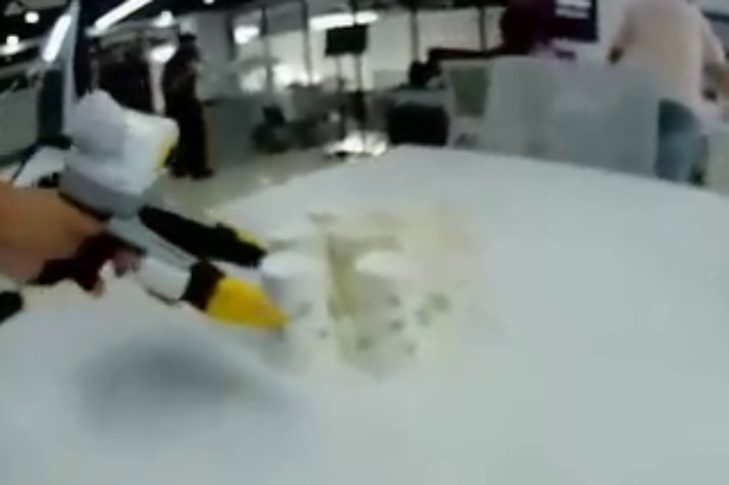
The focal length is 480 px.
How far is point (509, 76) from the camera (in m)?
1.075
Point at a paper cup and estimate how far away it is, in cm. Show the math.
Pixel: (292, 276)
Edge pixels: (293, 254), (304, 365)
Span in the image = sqrt((304 - 293)^2 + (365 - 254)^2) = 112 px
True span ≈ 8.8 cm
Depth = focal length * true span / span in the image = 480 * 8.8 / 112 = 37.7 cm
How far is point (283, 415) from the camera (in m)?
0.333
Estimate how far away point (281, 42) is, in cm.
510.0
